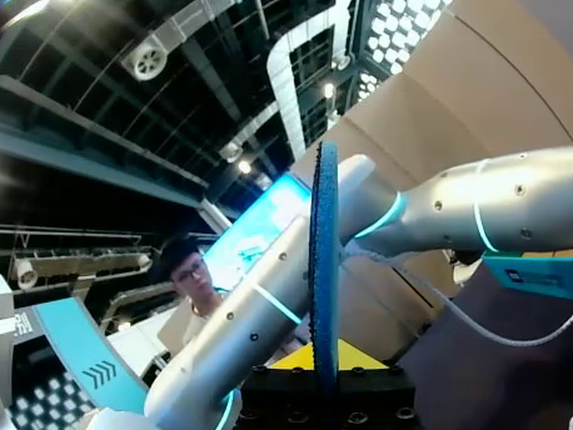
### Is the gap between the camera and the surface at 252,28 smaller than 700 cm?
Yes.

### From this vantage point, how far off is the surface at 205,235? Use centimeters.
Close to 697 cm.

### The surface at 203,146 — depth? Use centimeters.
Its depth is about 604 cm.

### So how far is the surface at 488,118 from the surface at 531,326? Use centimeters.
They're about 208 cm apart.

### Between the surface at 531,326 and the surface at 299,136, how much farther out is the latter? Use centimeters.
Close to 627 cm.

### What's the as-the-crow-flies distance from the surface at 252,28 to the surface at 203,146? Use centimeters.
Estimated: 302 cm.

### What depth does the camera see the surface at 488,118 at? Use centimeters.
Its depth is about 169 cm.

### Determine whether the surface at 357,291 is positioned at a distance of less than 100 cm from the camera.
No.

